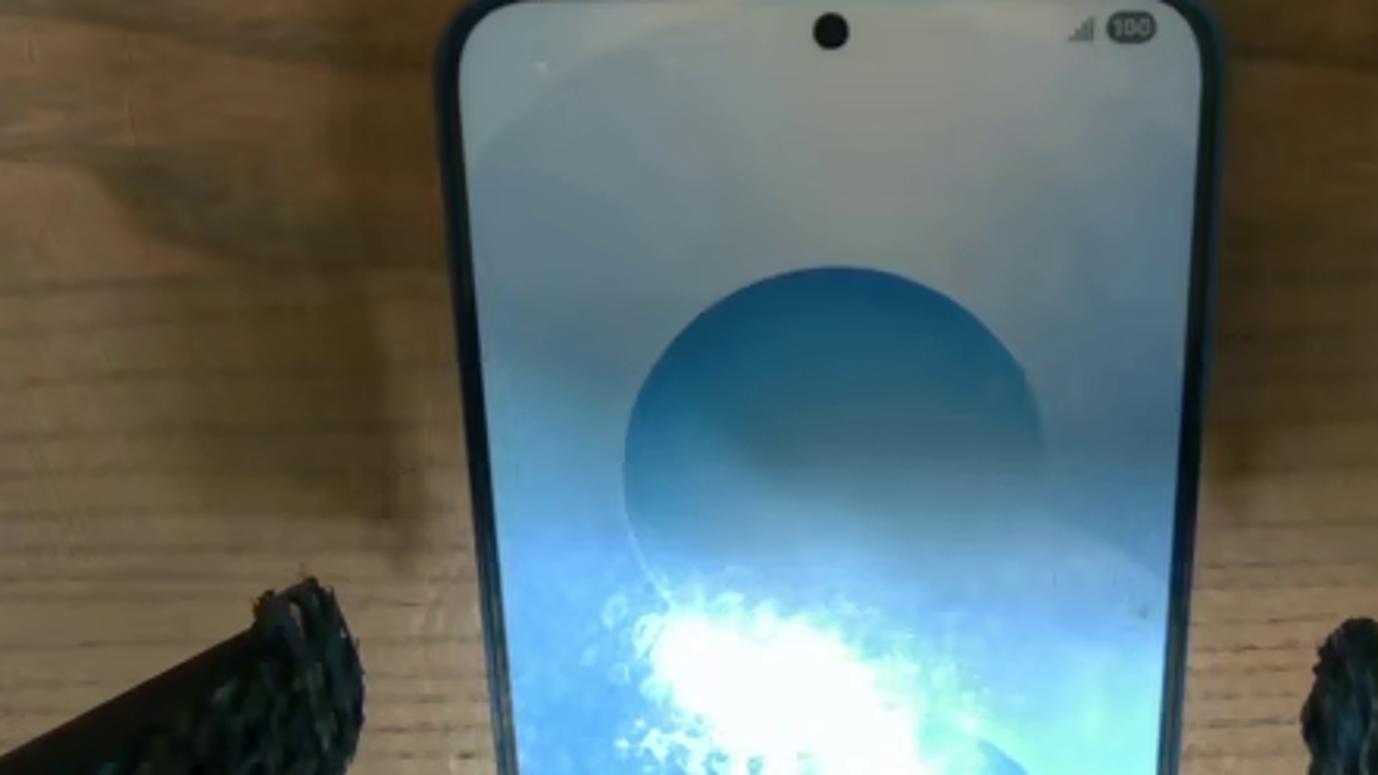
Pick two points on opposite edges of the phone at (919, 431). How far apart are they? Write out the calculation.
Real size ≈ 7.5 cm
Opposite edges: (467, 431), (1198, 431)
Apparent size = 1198 − 467 = 731 px
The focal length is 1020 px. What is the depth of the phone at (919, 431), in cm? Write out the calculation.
Depth = focal length × real size ÷ apparent size = 1020 × 7.5 ÷ 731 = 10.5 cm
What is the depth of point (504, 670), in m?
0.110
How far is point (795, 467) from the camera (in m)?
0.104
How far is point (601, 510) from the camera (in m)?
0.105
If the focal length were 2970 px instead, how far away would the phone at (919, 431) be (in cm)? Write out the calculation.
Depth = focal length × real size ÷ apparent size = 2970 × 7.5 ÷ 731 = 30.5 cm
